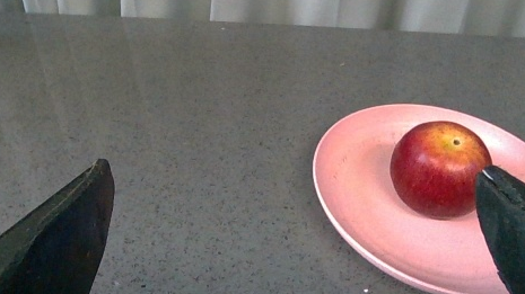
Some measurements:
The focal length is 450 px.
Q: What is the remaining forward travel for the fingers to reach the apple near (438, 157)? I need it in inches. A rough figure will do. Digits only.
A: 8
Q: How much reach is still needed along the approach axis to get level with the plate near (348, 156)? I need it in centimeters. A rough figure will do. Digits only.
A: 28
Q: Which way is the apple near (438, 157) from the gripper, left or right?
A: right
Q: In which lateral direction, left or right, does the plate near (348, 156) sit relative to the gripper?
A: right
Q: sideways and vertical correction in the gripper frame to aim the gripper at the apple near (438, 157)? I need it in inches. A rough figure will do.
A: right: 6, down: 6
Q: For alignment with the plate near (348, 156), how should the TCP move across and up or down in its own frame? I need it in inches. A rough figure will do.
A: right: 4, down: 9
